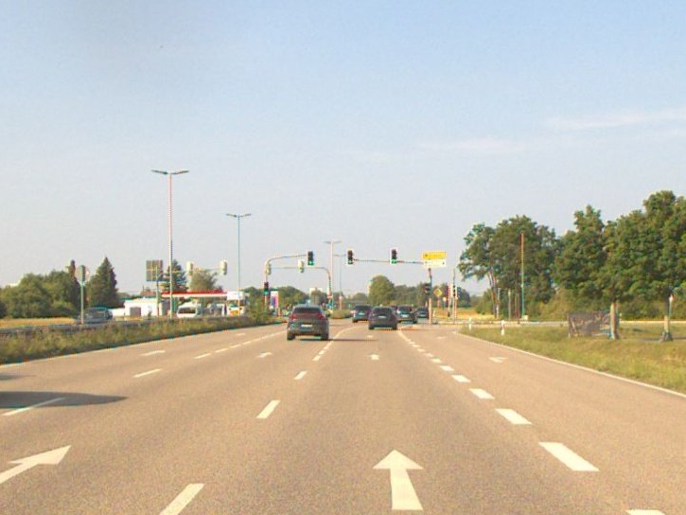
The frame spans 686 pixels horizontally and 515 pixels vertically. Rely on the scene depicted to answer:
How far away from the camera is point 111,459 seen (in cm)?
1504

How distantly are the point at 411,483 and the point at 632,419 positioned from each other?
27.8 ft

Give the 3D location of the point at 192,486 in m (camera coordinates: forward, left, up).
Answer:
(12.86, 1.26, -1.83)

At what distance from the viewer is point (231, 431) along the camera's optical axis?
1867 cm

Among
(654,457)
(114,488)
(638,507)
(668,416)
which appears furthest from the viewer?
(668,416)

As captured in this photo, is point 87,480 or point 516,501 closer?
point 516,501

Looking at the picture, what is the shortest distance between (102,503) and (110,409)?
10.6 metres

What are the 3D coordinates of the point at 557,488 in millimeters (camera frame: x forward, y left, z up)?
(12794, -1811, -1857)

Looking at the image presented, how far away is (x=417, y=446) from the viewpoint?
16.8m

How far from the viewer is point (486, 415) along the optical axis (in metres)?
21.8

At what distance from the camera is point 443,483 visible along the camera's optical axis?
13.2m

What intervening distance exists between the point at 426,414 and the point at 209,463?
7.38 meters

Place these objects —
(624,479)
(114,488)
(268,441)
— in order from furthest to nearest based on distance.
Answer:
1. (268,441)
2. (624,479)
3. (114,488)

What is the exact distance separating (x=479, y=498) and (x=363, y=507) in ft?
3.65

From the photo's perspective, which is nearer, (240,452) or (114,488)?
(114,488)

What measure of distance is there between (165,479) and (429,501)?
2.57 metres

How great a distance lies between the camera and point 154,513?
36.3 feet

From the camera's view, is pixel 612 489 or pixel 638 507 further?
pixel 612 489

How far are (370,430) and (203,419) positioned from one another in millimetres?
2562

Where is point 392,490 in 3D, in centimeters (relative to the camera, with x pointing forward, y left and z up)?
(1264, -41, -185)

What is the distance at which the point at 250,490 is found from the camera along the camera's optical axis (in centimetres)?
1254

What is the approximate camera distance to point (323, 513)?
1123 centimetres

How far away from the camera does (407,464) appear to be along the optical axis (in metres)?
14.7
